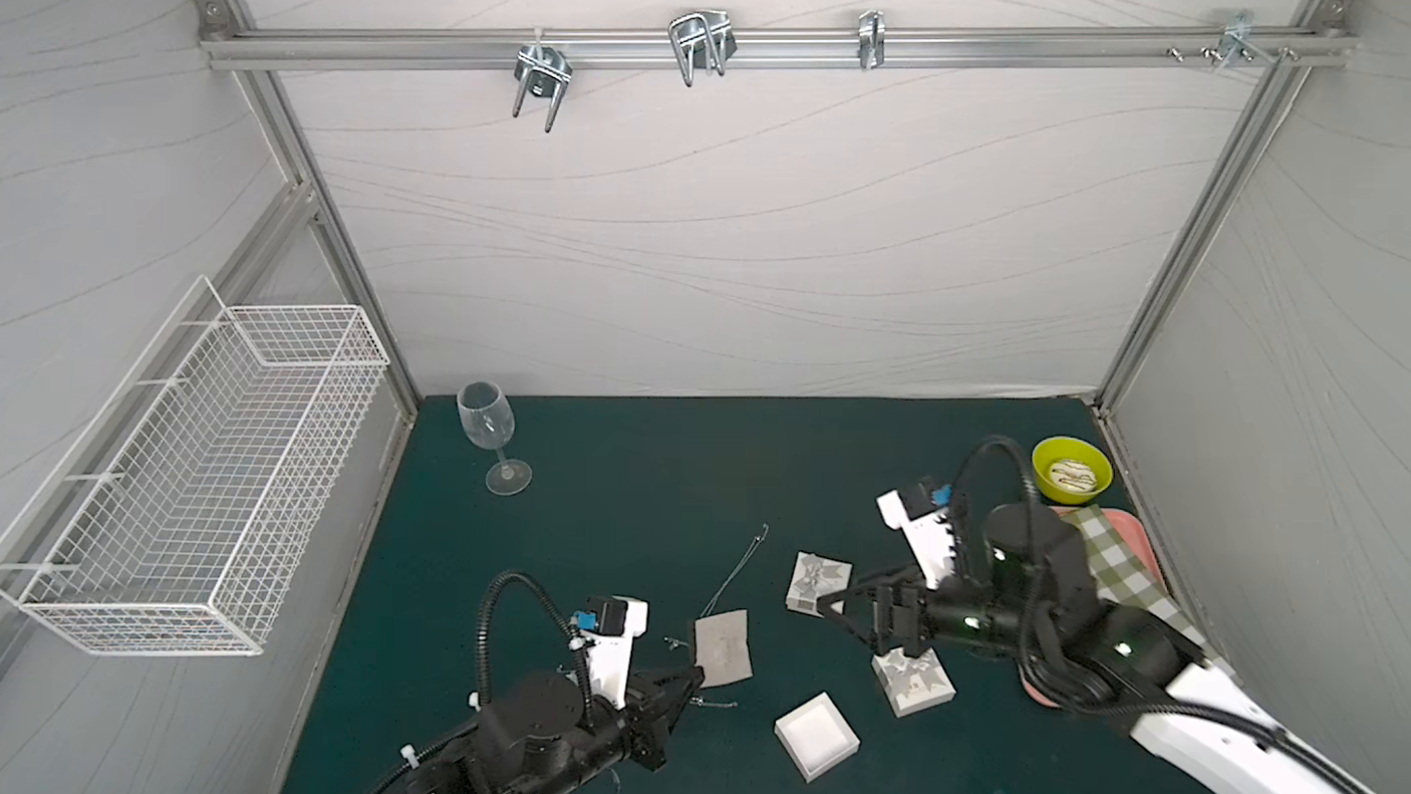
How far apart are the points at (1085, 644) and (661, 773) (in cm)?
35.5
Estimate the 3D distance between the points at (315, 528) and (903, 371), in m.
0.889
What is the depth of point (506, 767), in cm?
52.6
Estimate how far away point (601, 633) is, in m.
0.625
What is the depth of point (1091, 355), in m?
1.215
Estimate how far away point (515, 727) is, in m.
0.522
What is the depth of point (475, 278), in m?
1.081
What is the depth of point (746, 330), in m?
1.149
